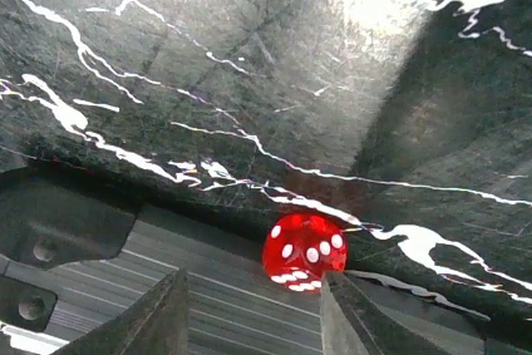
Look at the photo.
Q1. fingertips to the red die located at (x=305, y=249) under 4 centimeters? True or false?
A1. true

